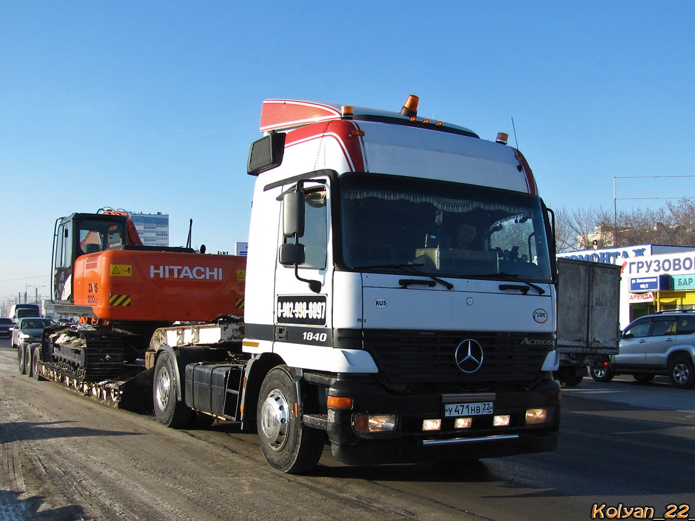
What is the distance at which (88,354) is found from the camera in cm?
1135

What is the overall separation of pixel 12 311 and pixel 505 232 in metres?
61.7

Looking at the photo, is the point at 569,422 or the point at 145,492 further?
the point at 569,422

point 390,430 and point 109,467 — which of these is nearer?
point 390,430

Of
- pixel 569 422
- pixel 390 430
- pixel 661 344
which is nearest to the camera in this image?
pixel 390 430

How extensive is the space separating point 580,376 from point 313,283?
13009mm

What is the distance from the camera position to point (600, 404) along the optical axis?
13.2 metres

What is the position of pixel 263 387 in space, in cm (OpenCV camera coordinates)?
(-83, 125, 657)

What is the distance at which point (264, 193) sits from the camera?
23.5 ft

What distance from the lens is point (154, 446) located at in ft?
25.2

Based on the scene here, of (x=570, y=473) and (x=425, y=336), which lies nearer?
(x=425, y=336)

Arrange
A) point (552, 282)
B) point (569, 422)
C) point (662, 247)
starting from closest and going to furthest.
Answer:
point (552, 282) < point (569, 422) < point (662, 247)

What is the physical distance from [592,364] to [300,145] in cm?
1222

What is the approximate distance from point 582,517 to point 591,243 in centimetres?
4854

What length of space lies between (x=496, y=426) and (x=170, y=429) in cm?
483

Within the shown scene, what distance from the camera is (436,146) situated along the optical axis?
6373 mm

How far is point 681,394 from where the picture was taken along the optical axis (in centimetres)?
1556

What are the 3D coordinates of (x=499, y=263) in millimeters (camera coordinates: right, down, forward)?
(1412, 27, 6223)

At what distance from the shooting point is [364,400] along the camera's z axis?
17.5 ft

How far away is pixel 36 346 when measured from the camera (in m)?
16.4

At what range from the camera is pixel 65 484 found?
19.7 feet

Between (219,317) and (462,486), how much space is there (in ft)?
15.1

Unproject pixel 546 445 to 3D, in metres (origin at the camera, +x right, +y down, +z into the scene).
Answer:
(1.82, 1.70, 6.16)
